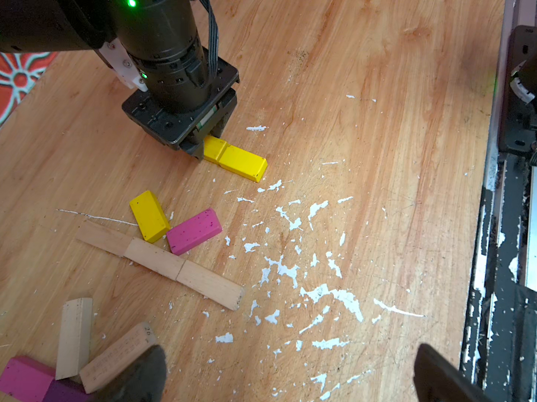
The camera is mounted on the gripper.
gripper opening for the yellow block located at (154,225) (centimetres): 3
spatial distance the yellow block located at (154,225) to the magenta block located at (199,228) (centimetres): 6
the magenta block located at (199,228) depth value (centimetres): 30
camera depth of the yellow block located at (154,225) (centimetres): 31
